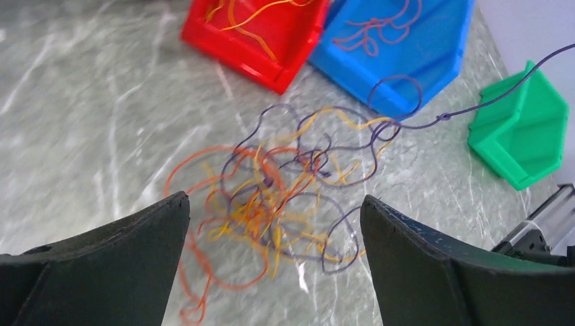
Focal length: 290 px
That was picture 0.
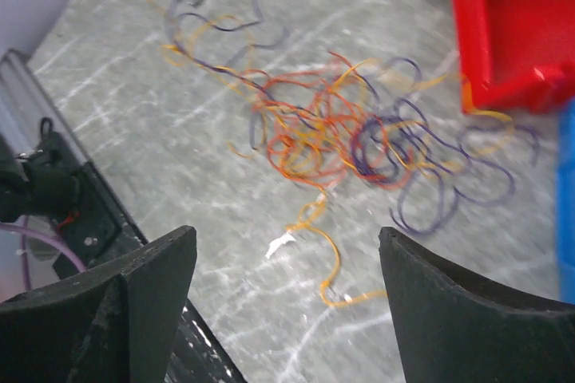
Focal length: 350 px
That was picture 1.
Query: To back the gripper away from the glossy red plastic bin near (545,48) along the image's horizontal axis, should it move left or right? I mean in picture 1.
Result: left
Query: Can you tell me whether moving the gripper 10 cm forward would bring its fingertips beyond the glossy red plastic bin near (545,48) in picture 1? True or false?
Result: false
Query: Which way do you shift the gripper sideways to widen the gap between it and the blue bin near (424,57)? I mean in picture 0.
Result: left
